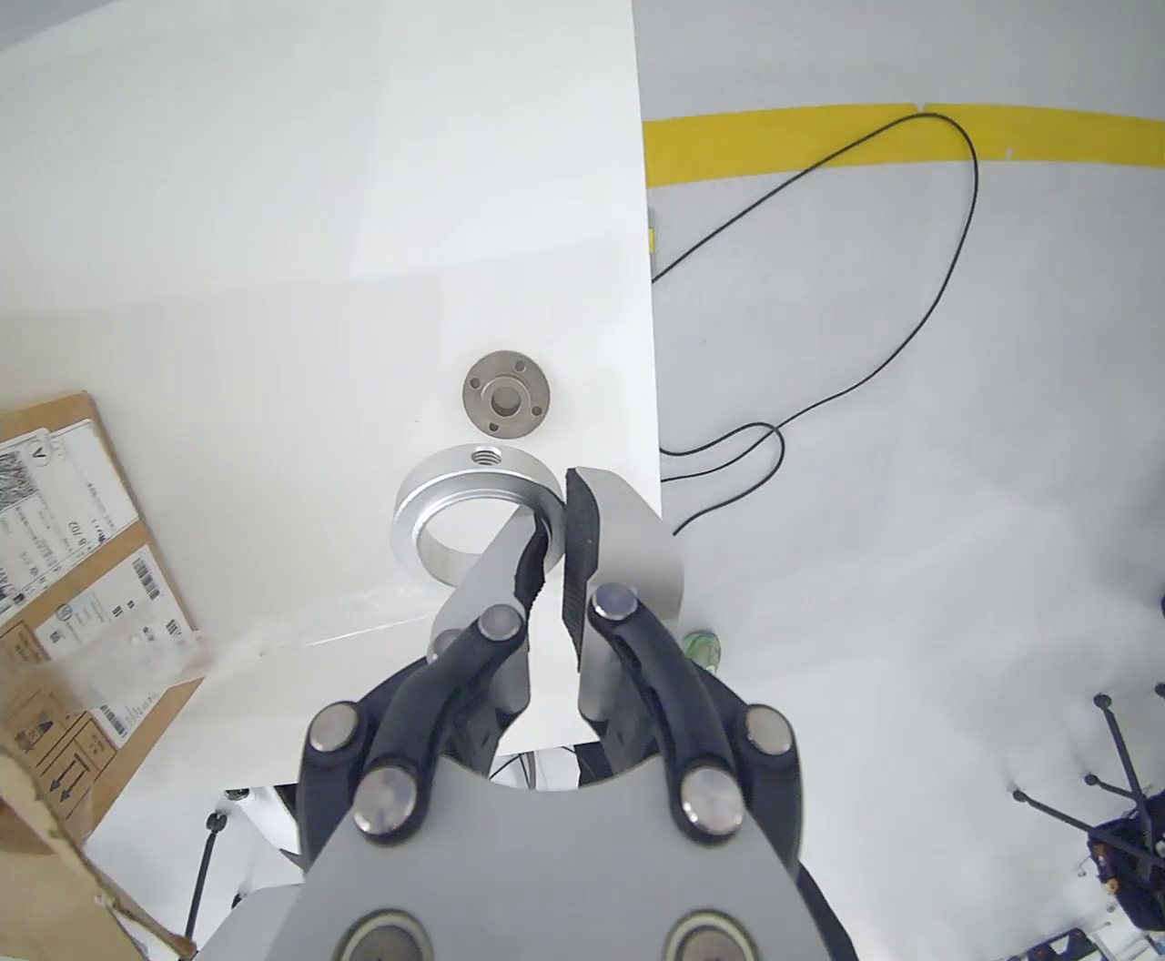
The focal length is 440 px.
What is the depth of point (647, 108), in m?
0.758
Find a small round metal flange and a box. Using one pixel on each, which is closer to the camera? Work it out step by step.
Small round metal flange: at (503, 391), depth ≈ 27.4 cm
Box: at (78, 551), depth ≈ 24.8 cm
Depths: 24.8 < 27.4
Closer: box
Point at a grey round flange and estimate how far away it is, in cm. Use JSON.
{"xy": [471, 471], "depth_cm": 11.7}
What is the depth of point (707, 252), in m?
0.834
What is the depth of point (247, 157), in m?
0.221
